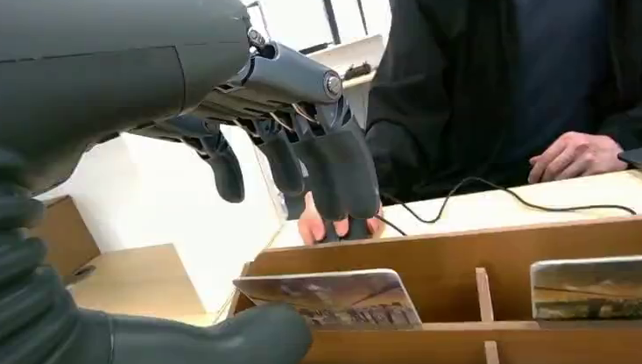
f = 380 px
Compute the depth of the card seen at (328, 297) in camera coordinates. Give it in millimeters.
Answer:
Roughly 114 mm.
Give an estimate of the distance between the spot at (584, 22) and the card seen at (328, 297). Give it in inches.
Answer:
Roughly 24 in in a straight line.
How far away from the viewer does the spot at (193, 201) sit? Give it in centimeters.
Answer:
It's roughly 39 cm from the lens.
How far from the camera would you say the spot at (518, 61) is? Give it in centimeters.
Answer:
Around 56 cm.
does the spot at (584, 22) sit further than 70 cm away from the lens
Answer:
no
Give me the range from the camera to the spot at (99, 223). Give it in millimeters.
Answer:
617 mm or so.
